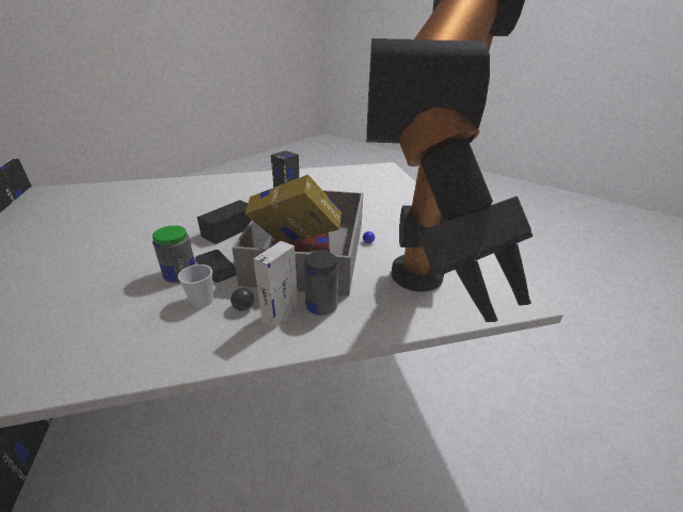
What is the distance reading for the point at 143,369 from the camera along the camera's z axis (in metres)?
0.747

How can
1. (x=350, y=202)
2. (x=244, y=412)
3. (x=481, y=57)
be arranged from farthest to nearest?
(x=244, y=412), (x=350, y=202), (x=481, y=57)

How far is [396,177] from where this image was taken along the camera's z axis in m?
1.677

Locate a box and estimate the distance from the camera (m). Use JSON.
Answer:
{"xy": [224, 222], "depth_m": 1.155}

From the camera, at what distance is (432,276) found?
3.200 feet

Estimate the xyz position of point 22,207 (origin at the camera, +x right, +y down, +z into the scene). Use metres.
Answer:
(-1.177, -0.179, 1.354)

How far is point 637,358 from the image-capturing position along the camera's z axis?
5.864ft

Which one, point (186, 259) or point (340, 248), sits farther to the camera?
point (340, 248)

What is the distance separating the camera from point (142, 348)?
795 mm

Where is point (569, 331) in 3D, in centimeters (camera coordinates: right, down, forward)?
(120.6, 39.8, 193.9)

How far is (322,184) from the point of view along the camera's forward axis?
5.238 ft

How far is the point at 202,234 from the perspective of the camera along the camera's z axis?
3.888 feet

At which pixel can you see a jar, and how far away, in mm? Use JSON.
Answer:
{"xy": [173, 251], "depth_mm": 930}

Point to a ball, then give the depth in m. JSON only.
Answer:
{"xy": [242, 299], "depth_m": 0.867}

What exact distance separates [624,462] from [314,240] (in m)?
1.427

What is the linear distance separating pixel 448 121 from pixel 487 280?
743mm

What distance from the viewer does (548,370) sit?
1.717 metres

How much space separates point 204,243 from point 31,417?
609 mm

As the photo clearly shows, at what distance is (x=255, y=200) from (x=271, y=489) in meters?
1.001

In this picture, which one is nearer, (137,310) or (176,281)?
(137,310)
